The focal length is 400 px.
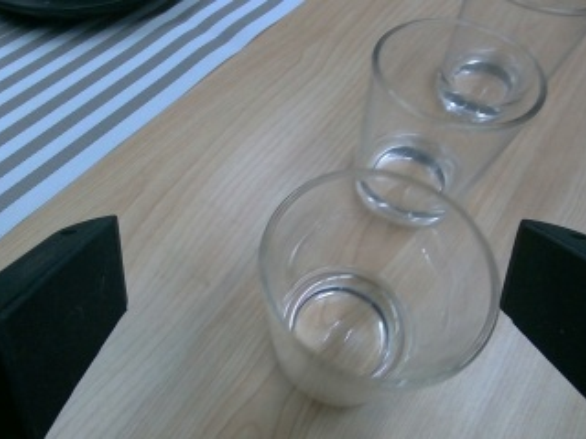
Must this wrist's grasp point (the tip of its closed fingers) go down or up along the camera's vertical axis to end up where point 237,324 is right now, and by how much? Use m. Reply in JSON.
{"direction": "down", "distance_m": 0.045}

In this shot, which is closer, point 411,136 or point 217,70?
point 411,136

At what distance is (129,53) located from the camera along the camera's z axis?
0.30 metres

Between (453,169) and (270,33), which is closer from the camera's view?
(453,169)

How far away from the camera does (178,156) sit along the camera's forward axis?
25.1cm

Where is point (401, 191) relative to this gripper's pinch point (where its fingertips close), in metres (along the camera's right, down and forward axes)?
(0.034, -0.018, 0.029)

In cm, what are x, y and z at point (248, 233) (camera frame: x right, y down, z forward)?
(-2.6, 0.8, 22.5)

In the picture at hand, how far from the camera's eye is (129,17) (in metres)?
0.32

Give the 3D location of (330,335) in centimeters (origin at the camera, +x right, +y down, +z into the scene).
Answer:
(1.8, 5.6, 19.3)

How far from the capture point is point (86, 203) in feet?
0.76

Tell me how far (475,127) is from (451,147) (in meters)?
0.01

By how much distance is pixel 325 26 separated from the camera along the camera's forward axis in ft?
1.07

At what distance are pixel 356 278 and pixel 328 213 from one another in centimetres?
6.2

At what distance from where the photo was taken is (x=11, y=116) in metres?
0.26

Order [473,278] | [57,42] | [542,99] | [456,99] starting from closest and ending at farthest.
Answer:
[473,278], [542,99], [456,99], [57,42]

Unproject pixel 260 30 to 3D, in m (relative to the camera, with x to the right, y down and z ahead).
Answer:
(-0.026, -0.153, 0.319)

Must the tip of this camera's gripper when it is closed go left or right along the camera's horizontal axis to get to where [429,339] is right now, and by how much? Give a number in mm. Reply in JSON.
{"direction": "right", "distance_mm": 50}

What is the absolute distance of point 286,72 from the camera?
0.29m

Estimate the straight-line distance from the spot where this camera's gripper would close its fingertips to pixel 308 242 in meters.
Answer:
0.05

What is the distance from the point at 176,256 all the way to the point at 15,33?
253 millimetres

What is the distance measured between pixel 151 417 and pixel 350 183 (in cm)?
13.6

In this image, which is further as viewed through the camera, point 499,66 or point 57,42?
point 57,42

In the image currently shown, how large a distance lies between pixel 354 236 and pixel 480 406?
3.85 inches

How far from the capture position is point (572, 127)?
0.902ft

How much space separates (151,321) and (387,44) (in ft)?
0.58

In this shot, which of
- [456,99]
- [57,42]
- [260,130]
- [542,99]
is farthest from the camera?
[57,42]

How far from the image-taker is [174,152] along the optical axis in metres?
0.25
